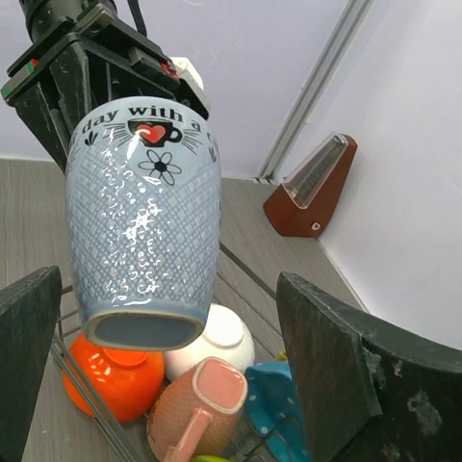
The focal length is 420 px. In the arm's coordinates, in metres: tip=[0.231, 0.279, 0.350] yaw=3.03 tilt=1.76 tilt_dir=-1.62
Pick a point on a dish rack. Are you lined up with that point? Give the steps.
Dish rack: at (110, 425)
Spot straight below the gripper: (165, 279)
Error right in the image ≈ 0.037 m, after correcting for the viewing angle (in raw pixels, the point is left of the landing spot)
Error up in the image ≈ 0.088 m, after correcting for the viewing angle (in raw pixels, the point is below the landing spot)
Image right, in the arm's axes = (cos(yaw), sin(yaw)) = (cos(3.03), sin(3.03)) = (-0.994, 0.111)
Image up, in the arm's axes = (-sin(yaw), cos(yaw)) = (-0.111, -0.994)
Move = error right · image right + error up · image up = 0.037 · (-0.994, 0.111) + 0.088 · (-0.111, -0.994) = (-0.047, -0.083) m
New position = tip + move = (0.231, 0.279) + (-0.047, -0.083) = (0.184, 0.196) m
Length of the move = √((-0.047)² + (-0.083)²) = 0.095 m
Lined up (within 0.02 m)? 0.095 ≥ 0.02, so no
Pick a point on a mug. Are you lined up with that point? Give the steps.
Mug: at (144, 182)
Spot straight below the gripper: (165, 279)
Error right in the image ≈ -0.016 m
Error up in the image ≈ 0.022 m
Image right, in the arm's axes = (cos(yaw), sin(yaw)) = (cos(3.03), sin(3.03)) = (-0.994, 0.111)
Image up, in the arm's axes = (-sin(yaw), cos(yaw)) = (-0.111, -0.994)
Move = error right · image right + error up · image up = -0.016 · (-0.994, 0.111) + 0.022 · (-0.111, -0.994) = (0.013, -0.024) m
New position = tip + move = (0.231, 0.279) + (0.013, -0.024) = (0.244, 0.255) m
Length of the move = √(0.013² + (-0.024)²) = 0.027 m
Lined up (within 0.02 m)? 0.027 ≥ 0.02, so no
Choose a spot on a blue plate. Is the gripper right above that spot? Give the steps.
Blue plate: at (271, 404)
Spot straight below the gripper: (165, 279)
Error right in the image ≈ 0.193 m
Error up in the image ≈ 0.114 m, after correcting for the viewing angle (in raw pixels, the point is below the landing spot)
Image right, in the arm's axes = (cos(yaw), sin(yaw)) = (cos(3.03), sin(3.03)) = (-0.994, 0.111)
Image up, in the arm's axes = (-sin(yaw), cos(yaw)) = (-0.111, -0.994)
Move = error right · image right + error up · image up = 0.193 · (-0.994, 0.111) + 0.114 · (-0.111, -0.994) = (-0.204, -0.092) m
New position = tip + move = (0.231, 0.279) + (-0.204, -0.092) = (0.027, 0.187) m
Length of the move = √((-0.204)² + (-0.092)²) = 0.224 m
Lined up (within 0.02 m)? 0.224 ≥ 0.02, so no
